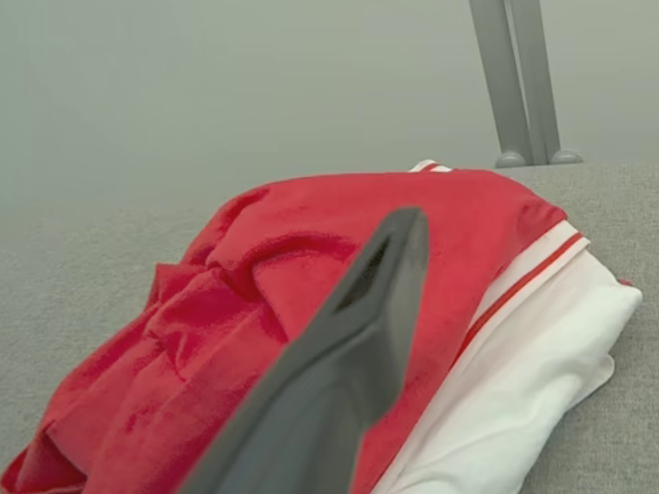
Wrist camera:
Q: How far would I have to move to get from the garment near <246, 308> to the spot at <499, 464> in a straight line?
[1] 0.113m [2] 0.223m
A: 1
Q: What distance is there between the spot at <555, 276> and the spot at <260, 434>?
[1] 0.412m [2] 0.229m
A: 2
Q: Roughly how far is the spot at <449, 273> from the spot at <17, 268> in the actual scene?
[1] 0.194m [2] 0.380m
A: 2
Q: Which one is more in the foreground, the garment near <246, 308> or the spot at <289, 136>?
[1] the spot at <289, 136> [2] the garment near <246, 308>
A: 2
